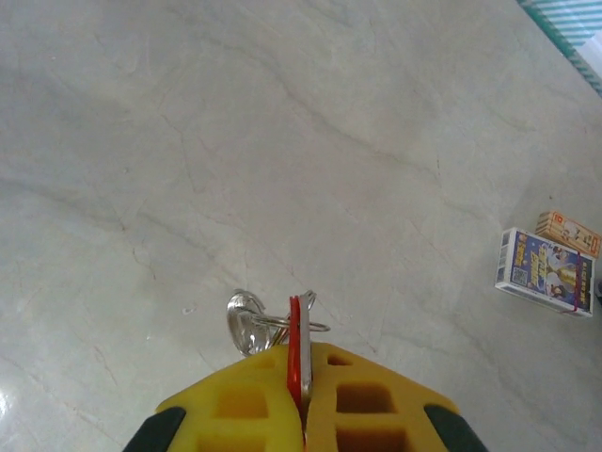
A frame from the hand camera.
**Depth to the surface at (141, 163), please. Give it in mm.**
331

**Is the surface at (171, 347) further back in the scene than the surface at (287, 418)?**
Yes.

**Does the surface at (22, 384) or the surface at (137, 155) sit farther from the camera?**
surface at (137, 155)

**Let me know the depth of the surface at (102, 193). Give it in mm.**
317

**Work out how far the surface at (217, 111) is from the camera's viewpoint. Give it in mm.**
359

